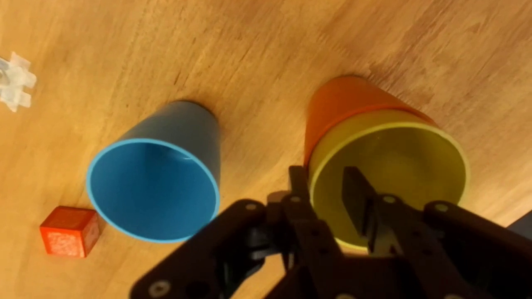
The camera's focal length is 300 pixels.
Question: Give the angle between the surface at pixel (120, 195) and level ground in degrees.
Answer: About 82 deg.

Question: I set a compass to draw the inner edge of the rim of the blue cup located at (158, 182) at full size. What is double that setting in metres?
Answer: About 0.072 metres.

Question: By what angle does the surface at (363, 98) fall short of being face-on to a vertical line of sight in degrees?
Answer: About 82 deg.

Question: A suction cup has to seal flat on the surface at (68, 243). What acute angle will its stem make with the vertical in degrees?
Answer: About 2 deg.

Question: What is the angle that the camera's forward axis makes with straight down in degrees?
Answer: About 31 deg.

